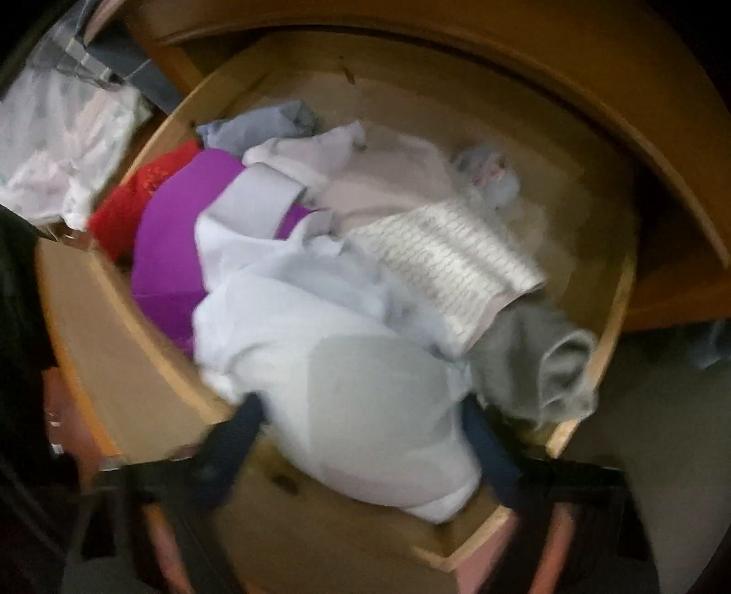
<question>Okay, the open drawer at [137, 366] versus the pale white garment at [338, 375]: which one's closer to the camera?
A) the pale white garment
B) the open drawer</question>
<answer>A</answer>
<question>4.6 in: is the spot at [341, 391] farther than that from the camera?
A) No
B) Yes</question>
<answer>A</answer>
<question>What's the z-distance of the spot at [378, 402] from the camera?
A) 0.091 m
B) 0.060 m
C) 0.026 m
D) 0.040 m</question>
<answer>A</answer>
